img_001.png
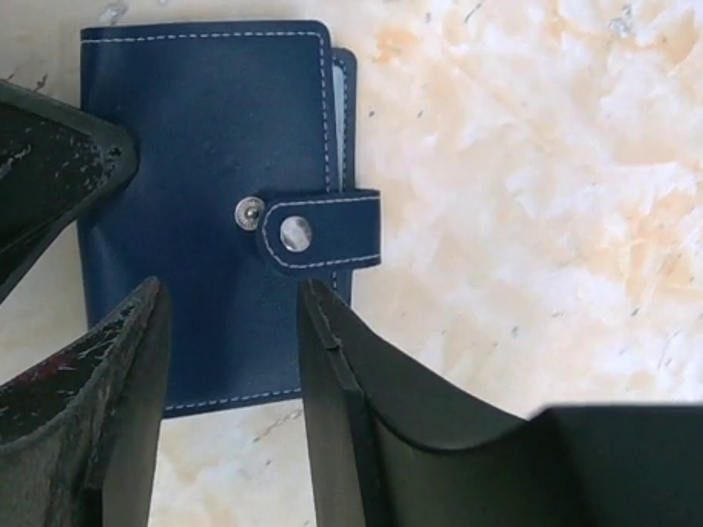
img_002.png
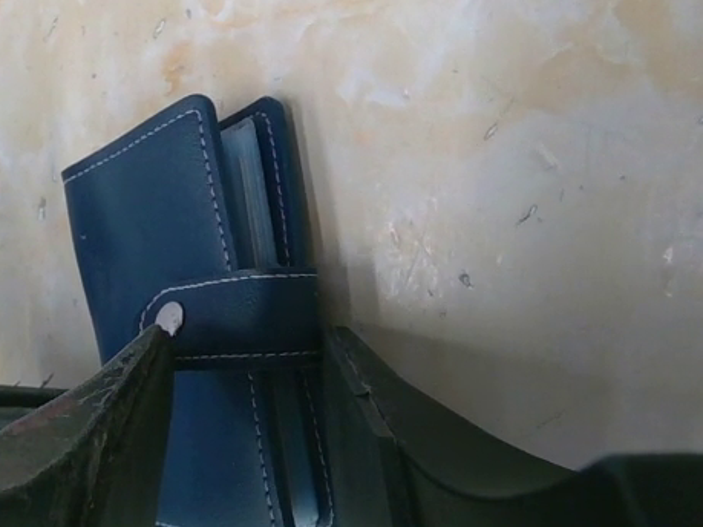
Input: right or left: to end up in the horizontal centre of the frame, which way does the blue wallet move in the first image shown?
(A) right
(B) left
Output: A
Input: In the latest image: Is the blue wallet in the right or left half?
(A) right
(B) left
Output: B
